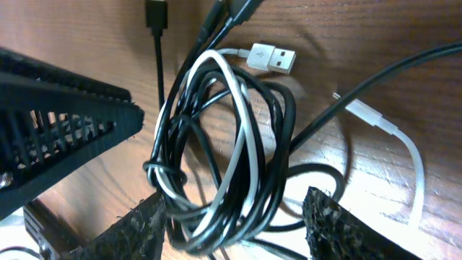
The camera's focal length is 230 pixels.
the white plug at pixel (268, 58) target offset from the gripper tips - right by 2.3 cm, up by 5.2 cm, forward by 7.1 cm
